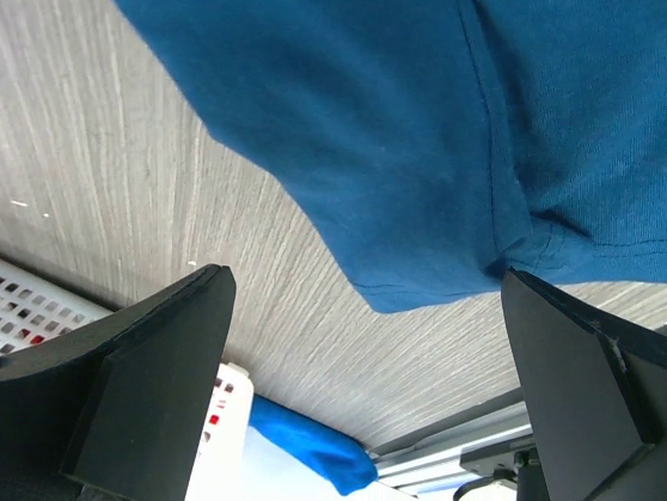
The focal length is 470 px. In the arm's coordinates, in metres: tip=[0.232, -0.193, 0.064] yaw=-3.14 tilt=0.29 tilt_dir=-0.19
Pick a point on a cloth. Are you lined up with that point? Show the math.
Cloth: at (481, 101)
Spot straight below the gripper: (390, 210)
Gap right in the picture ~ 0.024 m
Gap up in the picture ~ 0.044 m
Picture right, in the arm's axes = (cos(yaw), sin(yaw)) = (cos(-3.14), sin(-3.14)) = (-1.000, -0.002)
Picture up, in the arm's axes = (-sin(yaw), cos(yaw)) = (0.002, -1.000)
Move = gap right * picture right + gap up * picture up = 0.024 * (-1.000, -0.002) + 0.044 * (0.002, -1.000) = (-0.024, -0.044) m
Target = tip + move = (0.232, -0.193) + (-0.024, -0.044) = (0.208, -0.237) m
Length of the move = sqrt((-0.024)**2 + (-0.044)**2) = 0.050 m
Lined up (within 0.02 m)? 0.050 >= 0.02, so no
